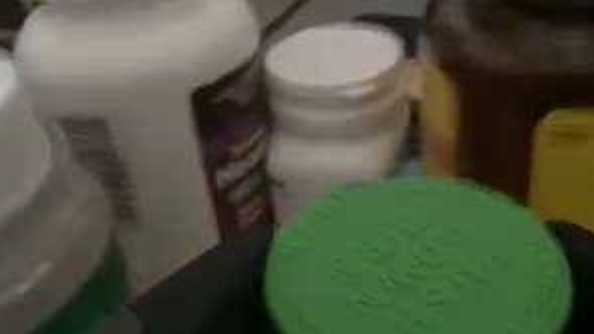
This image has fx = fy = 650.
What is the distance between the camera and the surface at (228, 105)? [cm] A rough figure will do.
17 cm
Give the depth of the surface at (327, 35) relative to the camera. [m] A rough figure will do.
0.19 m
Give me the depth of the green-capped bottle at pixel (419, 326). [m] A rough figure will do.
0.08 m
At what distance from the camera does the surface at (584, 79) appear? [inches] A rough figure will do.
5 in
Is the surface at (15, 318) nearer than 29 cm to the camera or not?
yes
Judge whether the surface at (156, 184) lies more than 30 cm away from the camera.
no
